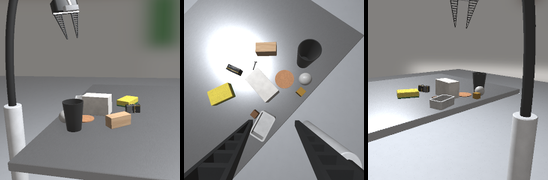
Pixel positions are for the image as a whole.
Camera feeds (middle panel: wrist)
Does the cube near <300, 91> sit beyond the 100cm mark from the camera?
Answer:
no
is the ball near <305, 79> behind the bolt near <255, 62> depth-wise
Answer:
no
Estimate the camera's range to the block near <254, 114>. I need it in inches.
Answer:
~17.0in
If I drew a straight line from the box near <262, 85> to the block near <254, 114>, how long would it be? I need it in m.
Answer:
~0.135m
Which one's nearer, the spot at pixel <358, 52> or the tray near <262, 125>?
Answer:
the tray near <262, 125>
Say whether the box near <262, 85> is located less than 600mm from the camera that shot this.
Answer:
yes
